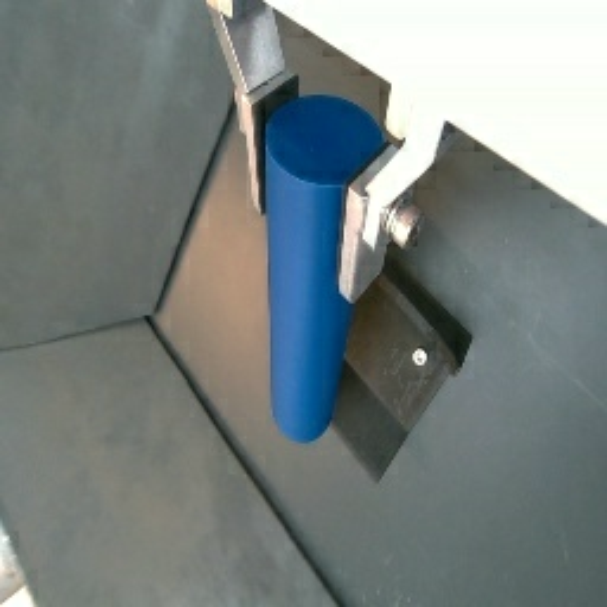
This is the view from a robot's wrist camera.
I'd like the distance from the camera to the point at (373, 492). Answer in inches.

I'd say 12.9 inches.

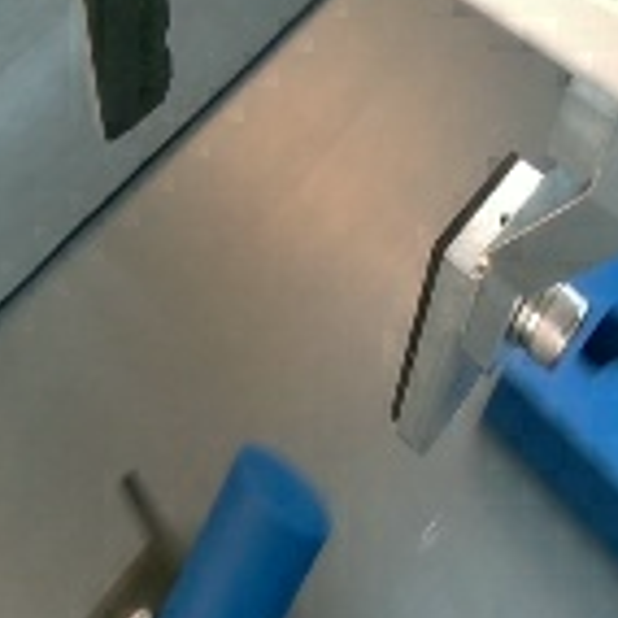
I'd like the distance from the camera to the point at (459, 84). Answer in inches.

I'd say 18.6 inches.

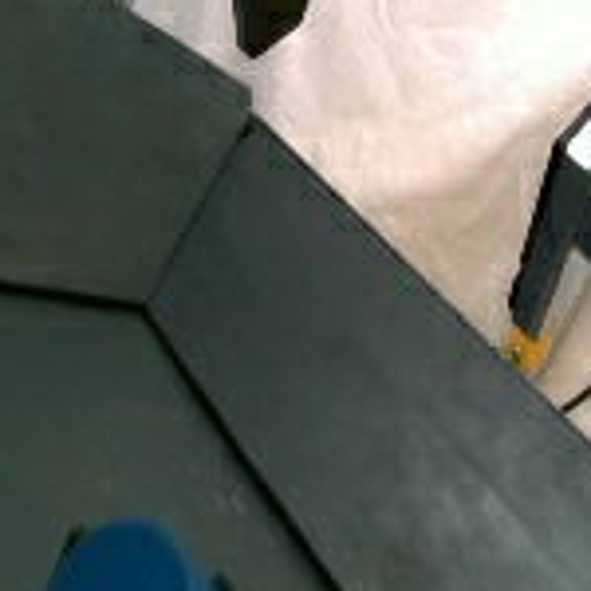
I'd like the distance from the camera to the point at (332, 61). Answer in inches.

I'd say 29.4 inches.

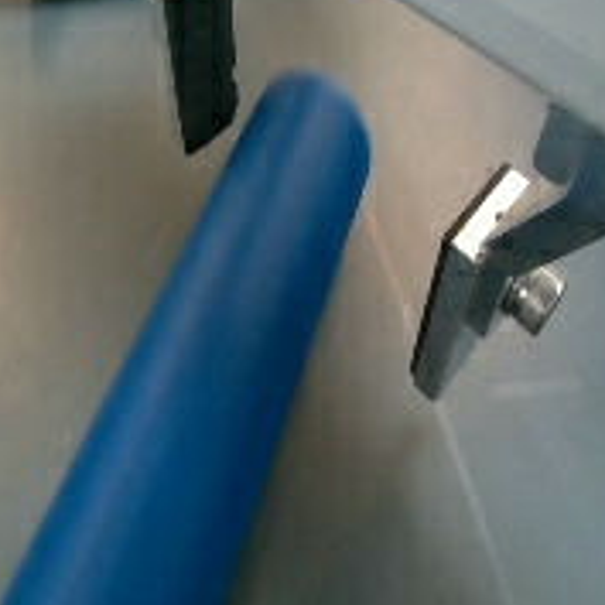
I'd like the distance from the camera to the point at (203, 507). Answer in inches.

I'd say 4.1 inches.

